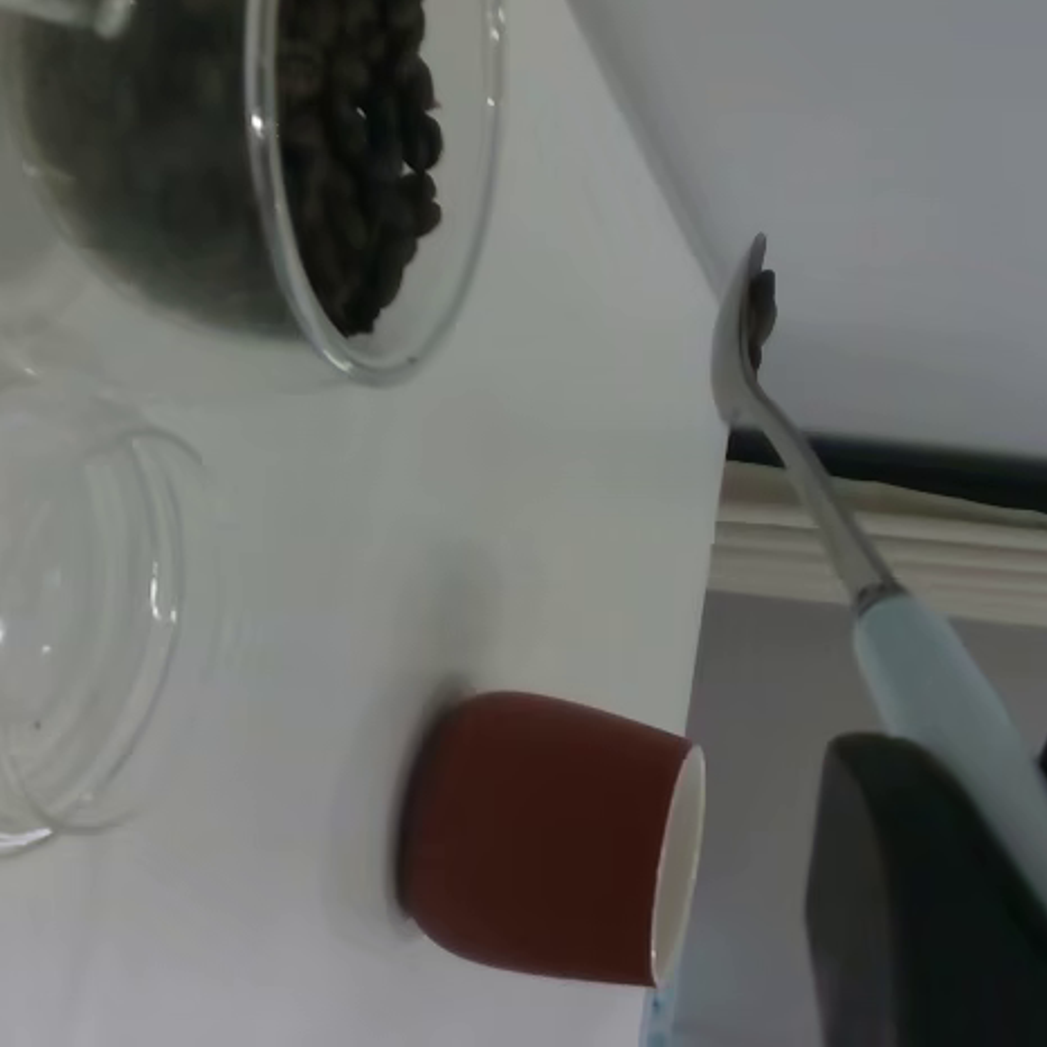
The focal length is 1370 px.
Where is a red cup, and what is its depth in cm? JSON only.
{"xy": [553, 812], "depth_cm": 42.9}
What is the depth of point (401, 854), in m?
0.454
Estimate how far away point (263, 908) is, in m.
0.376
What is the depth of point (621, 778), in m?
0.433
